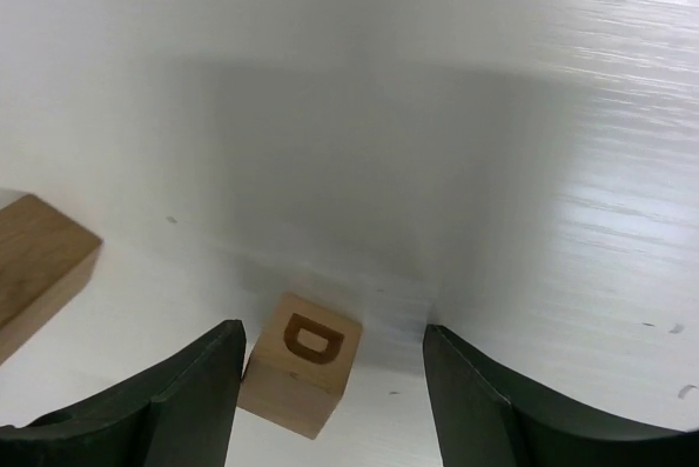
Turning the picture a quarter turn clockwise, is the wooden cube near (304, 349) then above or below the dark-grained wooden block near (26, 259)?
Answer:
below
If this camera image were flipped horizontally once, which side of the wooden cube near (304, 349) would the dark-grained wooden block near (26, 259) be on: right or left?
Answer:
right
